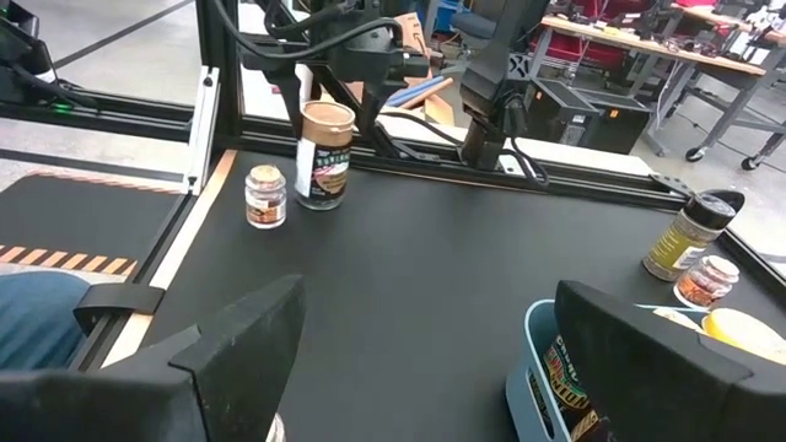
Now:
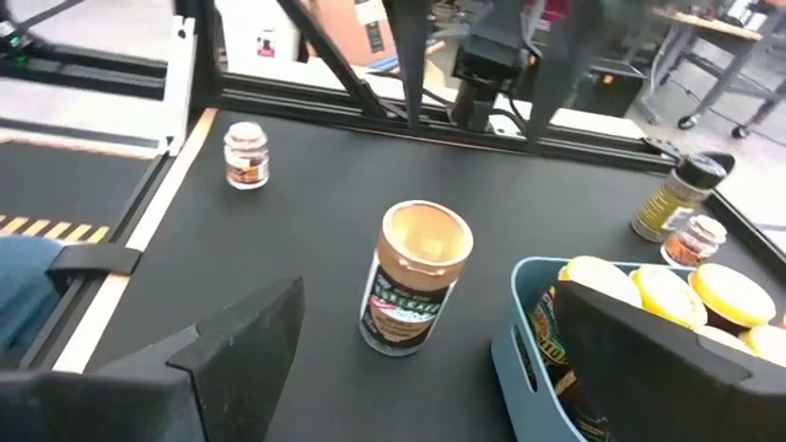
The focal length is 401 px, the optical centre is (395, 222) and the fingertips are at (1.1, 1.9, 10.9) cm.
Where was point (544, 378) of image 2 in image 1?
[561, 426]
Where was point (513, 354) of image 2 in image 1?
[528, 397]
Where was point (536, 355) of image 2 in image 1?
[551, 401]
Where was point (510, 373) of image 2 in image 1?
[525, 416]
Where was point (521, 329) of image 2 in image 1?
[535, 372]
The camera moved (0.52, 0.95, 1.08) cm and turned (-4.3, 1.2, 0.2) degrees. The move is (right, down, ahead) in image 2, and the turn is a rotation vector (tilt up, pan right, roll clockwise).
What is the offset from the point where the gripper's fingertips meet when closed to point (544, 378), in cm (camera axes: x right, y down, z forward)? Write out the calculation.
Match in image 1: (561, 426)
Lens distortion: small
Without the rotation = (561, 426) rotated by (4.3, -1.2, -0.2) degrees = (546, 387)
Shift in y = 387 − 378 = 9 px, too small to triangulate
Estimated depth ≈ 22.7 cm
Right of the camera = (x − centre x) × depth / focal length = (544 − 395) × 22.7 / 401 = 8.4 cm
Down from the camera = (y − centre y) × depth / focal length = (378 − 222) × 22.7 / 401 = 8.8 cm
Offset = (right, down, depth) − fingertips = (8.4, 8.8, 22.7) − (1.1, 1.9, 10.9) = (7.3, 6.9, 11.8) cm
Is that point where the fingertips would close? no
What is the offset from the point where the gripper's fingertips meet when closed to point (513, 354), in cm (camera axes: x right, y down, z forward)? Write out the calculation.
Match in image 1: (528, 397)
Lens distortion: small
Without the rotation = (528, 397) rotated by (4.3, -1.2, -0.2) degrees = (516, 361)
Shift in y = 361 − 354 = 7 px, too small to triangulate
Estimated depth ≈ 27.9 cm
Right of the camera = (x − centre x) × depth / focal length = (513 − 395) × 27.9 / 401 = 8.2 cm
Down from the camera = (y − centre y) × depth / focal length = (354 − 222) × 27.9 / 401 = 9.2 cm
Offset = (right, down, depth) − fingertips = (8.2, 9.2, 27.9) − (1.1, 1.9, 10.9) = (7.1, 7.3, 17.0) cm
Is that point where the fingertips would close? no
